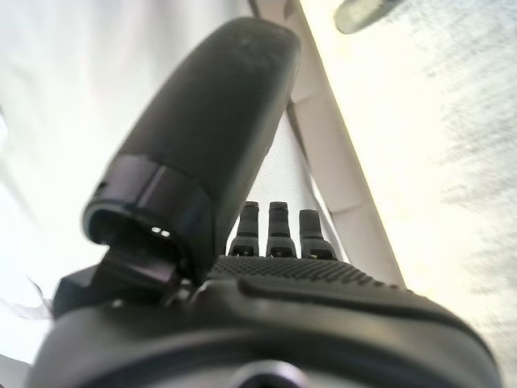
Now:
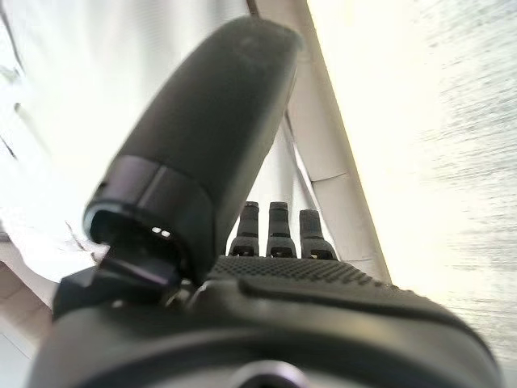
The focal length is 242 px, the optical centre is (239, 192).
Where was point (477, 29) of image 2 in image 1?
[472, 58]
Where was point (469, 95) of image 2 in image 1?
[471, 119]
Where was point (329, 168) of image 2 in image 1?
[349, 201]
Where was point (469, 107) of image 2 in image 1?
[471, 130]
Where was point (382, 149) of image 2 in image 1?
[388, 176]
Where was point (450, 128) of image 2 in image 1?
[455, 151]
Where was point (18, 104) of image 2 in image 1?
out of view
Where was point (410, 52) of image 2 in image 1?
[409, 82]
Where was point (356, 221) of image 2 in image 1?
[376, 252]
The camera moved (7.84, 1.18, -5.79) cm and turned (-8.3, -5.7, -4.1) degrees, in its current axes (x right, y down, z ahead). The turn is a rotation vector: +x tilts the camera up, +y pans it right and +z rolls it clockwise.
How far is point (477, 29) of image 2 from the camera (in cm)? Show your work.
Same point in image 1: (472, 58)
Lens distortion: small
Without the rotation = (472, 58) rotated by (8.3, 5.7, 4.1) degrees = (565, 10)
Parallax in x = 565 - 477 = 88 px
Pixels from centre = 565 - 239 = 326 px
Depth = (focal length · move right - pixels from centre · move ahead) / parallax = (242 · 7.84 - 326 · (-5.79)) / 88 = (1897.28 - (-1887.54)) / 88 = 3784.82 / 88 = 43.0 cm
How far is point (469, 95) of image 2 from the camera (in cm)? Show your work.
Same point in image 1: (471, 119)
Lens distortion: small
Without the rotation = (471, 119) rotated by (8.3, 5.7, 4.1) degrees = (545, 89)
Parallax in x = 545 - 469 = 76 px
Pixels from centre = 545 - 239 = 306 px
Depth = (focal length · move right - pixels from centre · move ahead) / parallax = (242 · 7.84 - 306 · (-5.79)) / 76 = (1897.28 - (-1771.74)) / 76 = 3669.02 / 76 = 48.3 cm
